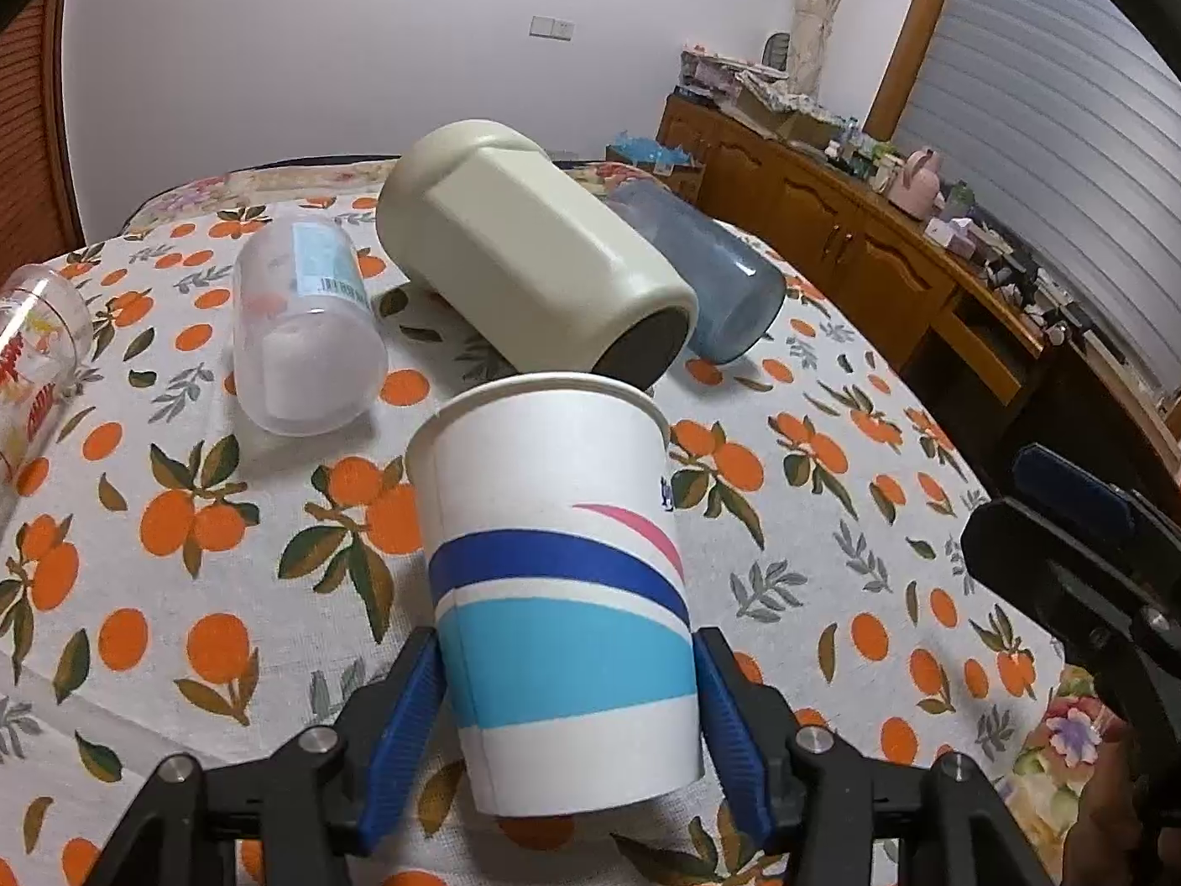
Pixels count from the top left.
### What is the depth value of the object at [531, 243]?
approximately 6.4 in

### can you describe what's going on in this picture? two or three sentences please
a gripper with blue pads is holding a striped cup above a table covered in a fruit-print cloth. several other cups or containers are lying on their sides on the cloth. behind them there's a plain wall, and a cluttered wooden cabinet runs along the right by a window with blinds.

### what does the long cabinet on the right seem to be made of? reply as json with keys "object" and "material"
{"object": "cabinet", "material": "wood"}

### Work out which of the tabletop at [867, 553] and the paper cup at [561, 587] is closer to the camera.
the paper cup

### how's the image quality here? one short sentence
it's fairly clear up close, but the background looks a bit soft and grainy.

